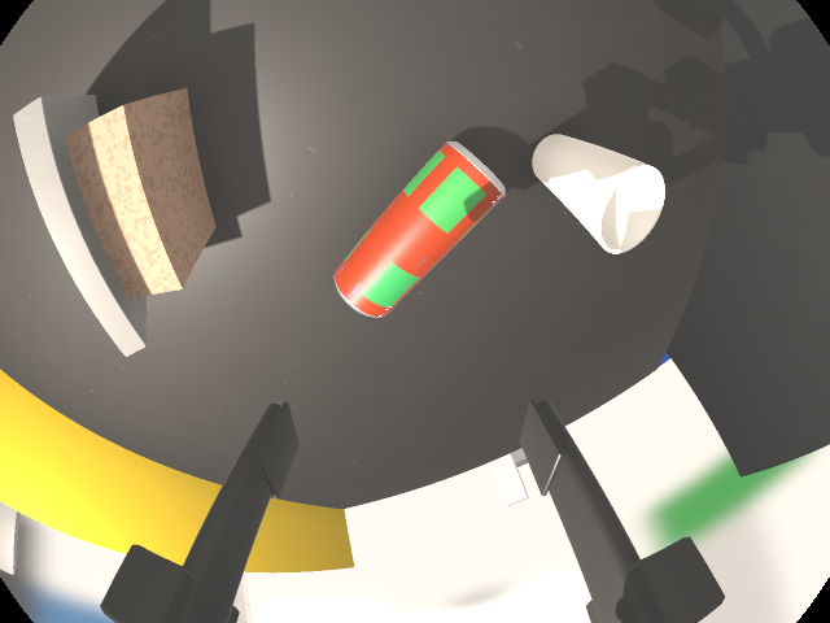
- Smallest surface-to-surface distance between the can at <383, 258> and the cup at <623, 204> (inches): 1.6
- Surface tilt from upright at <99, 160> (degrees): 90
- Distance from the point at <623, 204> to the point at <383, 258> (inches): 7.2
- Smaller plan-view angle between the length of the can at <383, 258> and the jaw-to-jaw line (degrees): 48
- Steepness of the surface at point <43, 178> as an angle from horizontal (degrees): 25
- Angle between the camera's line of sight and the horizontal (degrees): 44
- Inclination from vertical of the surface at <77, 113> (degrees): 25
